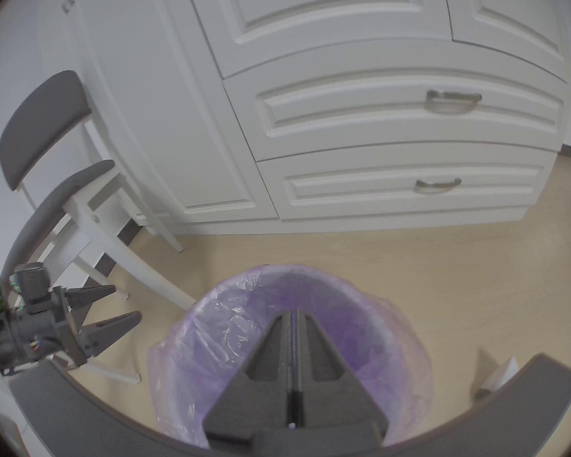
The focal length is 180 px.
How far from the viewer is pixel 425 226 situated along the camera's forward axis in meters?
0.42

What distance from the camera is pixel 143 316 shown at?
0.49 m

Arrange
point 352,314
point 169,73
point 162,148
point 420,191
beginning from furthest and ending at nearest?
point 162,148
point 420,191
point 169,73
point 352,314

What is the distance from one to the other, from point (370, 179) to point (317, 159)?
0.12 metres

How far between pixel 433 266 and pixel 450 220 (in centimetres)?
15.0

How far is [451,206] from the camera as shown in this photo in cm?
34.0

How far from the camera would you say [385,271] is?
0.39 meters

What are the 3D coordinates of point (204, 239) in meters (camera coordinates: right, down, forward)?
(-0.321, 0.047, 0.678)

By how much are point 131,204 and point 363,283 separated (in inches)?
37.61

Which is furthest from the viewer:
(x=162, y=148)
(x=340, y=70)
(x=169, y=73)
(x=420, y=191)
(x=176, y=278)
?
(x=176, y=278)

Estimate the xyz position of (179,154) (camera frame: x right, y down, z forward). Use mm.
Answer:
(-279, -189, 403)

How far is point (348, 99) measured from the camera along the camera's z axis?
0.24 m

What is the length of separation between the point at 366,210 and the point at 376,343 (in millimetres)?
348

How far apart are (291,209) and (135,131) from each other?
0.49 metres

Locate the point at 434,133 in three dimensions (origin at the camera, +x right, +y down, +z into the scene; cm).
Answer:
(27.3, -17.1, 23.8)

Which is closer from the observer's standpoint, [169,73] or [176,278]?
[169,73]

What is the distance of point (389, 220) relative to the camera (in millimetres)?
435

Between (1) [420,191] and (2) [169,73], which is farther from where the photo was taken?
(1) [420,191]

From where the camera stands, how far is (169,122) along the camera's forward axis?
33.5 cm

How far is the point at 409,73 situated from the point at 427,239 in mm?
398

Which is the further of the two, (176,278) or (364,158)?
(176,278)

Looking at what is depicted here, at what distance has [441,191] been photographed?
32.3cm

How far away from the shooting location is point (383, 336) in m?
0.12
